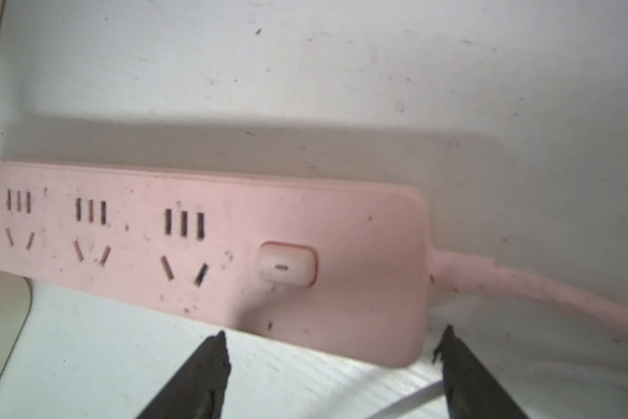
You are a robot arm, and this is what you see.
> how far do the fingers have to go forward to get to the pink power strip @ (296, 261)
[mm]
10mm
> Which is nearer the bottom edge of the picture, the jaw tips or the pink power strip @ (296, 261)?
the jaw tips
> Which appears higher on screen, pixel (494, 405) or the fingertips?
the fingertips
